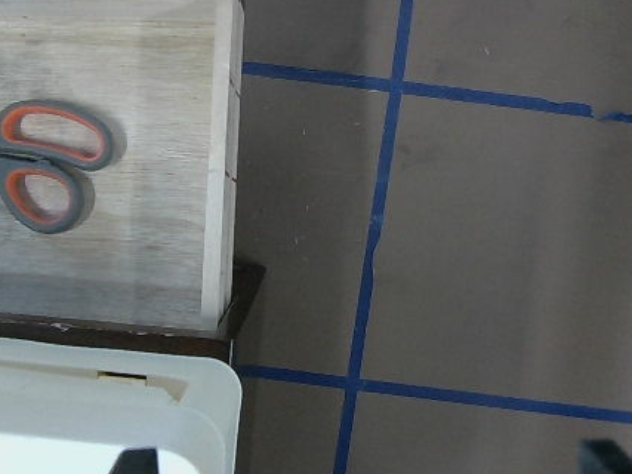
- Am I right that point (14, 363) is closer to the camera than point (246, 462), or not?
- Yes
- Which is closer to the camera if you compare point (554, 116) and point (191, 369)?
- Looking at point (554, 116) and point (191, 369), the camera sits closer to point (191, 369).
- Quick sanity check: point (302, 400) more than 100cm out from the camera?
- No
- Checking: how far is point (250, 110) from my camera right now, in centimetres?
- The camera is separated from point (250, 110) by 53.1cm.
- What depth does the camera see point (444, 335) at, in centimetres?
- Point (444, 335) lies at roughly 55.3cm from the camera.
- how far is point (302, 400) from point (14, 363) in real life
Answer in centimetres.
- The real-world distance between point (14, 363) and point (302, 400) is approximately 29.2cm.
